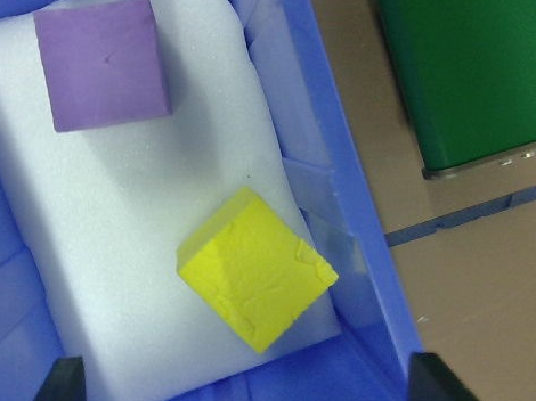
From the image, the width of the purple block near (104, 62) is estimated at 5.7 cm.
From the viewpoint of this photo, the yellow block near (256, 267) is 27.1 cm away.
